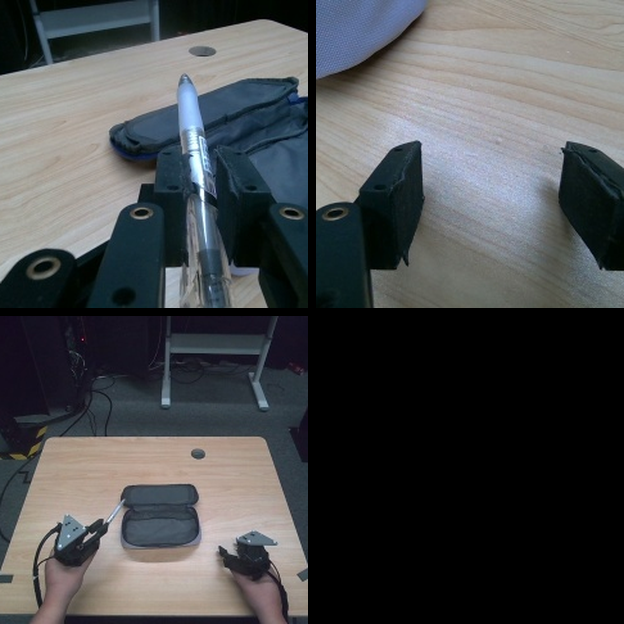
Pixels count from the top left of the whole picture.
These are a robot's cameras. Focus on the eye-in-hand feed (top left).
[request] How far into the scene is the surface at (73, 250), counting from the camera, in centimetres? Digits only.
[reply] 21.6
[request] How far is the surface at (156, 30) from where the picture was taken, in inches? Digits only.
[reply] 72.5
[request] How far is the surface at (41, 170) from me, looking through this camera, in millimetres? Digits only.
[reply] 284
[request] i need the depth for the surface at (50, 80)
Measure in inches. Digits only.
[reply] 17.0
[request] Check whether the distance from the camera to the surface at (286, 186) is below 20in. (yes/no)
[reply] yes
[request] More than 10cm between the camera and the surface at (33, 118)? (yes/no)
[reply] yes
